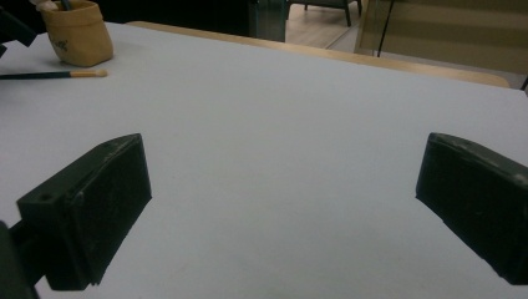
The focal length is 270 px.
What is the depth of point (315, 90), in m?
0.33
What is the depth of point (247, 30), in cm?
159.1
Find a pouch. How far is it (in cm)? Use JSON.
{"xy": [77, 33], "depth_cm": 37.4}
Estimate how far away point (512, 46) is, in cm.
118.5
